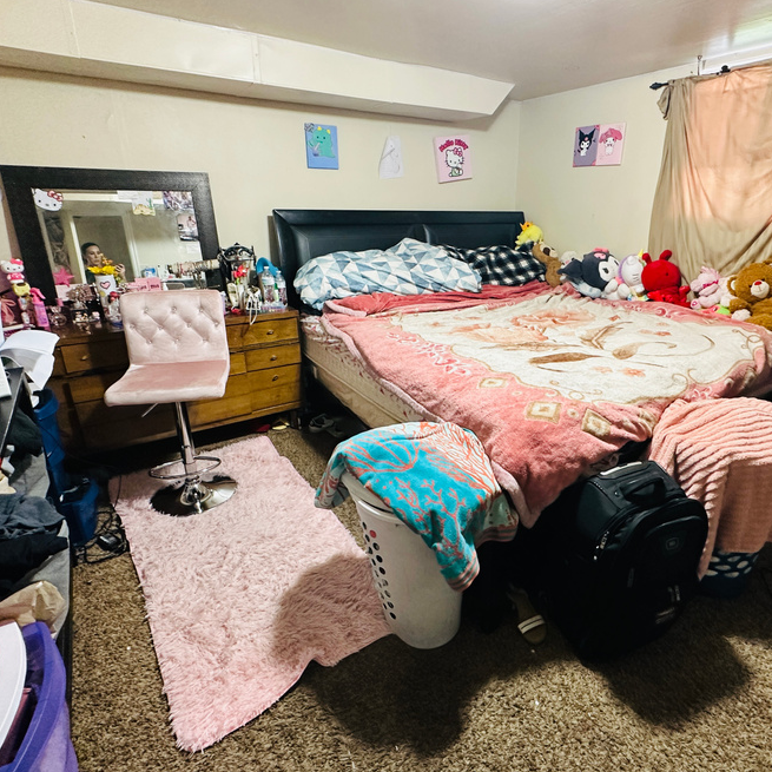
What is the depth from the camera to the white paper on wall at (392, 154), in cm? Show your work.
Edge pixels: (390, 135), (390, 178)
Physical size across the view ≈ 33.1 cm
Size in the image = 178 - 135 = 43 px
Focal length ≈ 480 px
Distance from the camera = focal length * physical size / size in the image = 480 * 33.1 / 43 = 369.5 cm
